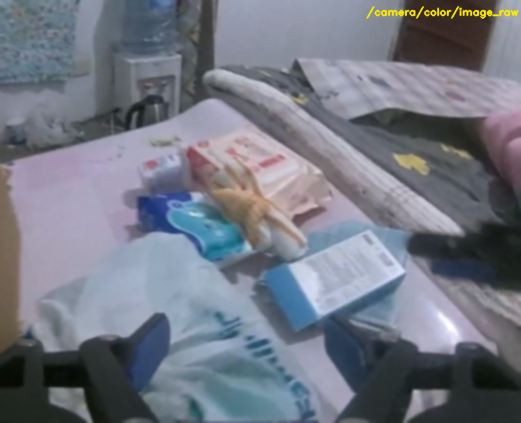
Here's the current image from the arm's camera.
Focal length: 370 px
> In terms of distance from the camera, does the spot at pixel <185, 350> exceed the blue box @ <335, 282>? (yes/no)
no
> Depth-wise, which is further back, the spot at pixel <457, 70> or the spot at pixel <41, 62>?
spot at pixel <41, 62>
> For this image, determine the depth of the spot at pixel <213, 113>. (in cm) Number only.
67.4
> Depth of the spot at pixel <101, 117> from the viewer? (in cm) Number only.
171.7
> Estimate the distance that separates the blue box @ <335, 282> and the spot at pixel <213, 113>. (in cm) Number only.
44.4
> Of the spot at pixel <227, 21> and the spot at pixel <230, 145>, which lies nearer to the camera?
spot at pixel <230, 145>
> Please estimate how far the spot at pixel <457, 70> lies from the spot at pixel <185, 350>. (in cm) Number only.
115.6
